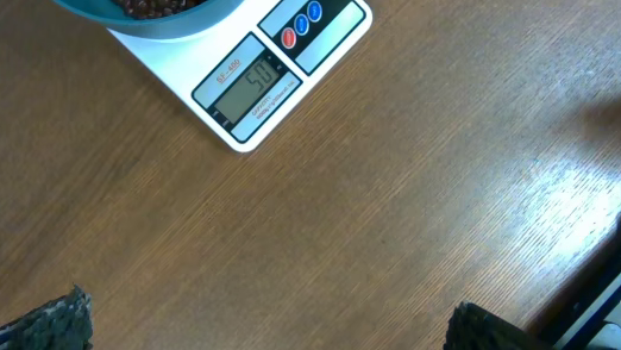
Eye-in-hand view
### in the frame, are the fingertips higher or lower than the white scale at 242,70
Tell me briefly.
In the frame, the fingertips appear lower than the white scale at 242,70.

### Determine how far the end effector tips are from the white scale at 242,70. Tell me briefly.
The distance from the fingertips to the white scale at 242,70 is 9.2 inches.

